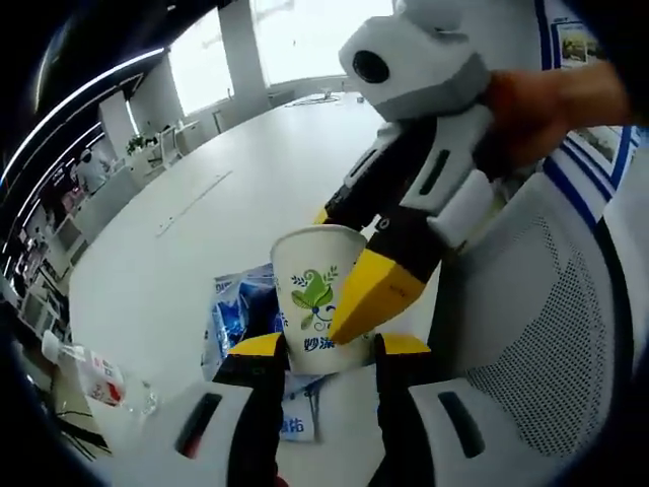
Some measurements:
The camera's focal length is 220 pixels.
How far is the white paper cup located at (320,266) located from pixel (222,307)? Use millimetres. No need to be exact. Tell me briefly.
Looks like 179 mm.
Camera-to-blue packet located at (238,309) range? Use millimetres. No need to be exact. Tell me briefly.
Estimated at 211 mm.
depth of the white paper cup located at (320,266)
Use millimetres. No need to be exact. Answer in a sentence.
It's 110 mm away.
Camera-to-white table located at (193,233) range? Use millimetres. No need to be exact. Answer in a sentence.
The camera is 376 mm from the white table located at (193,233).
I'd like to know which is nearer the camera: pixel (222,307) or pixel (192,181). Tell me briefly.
Pixel (222,307).
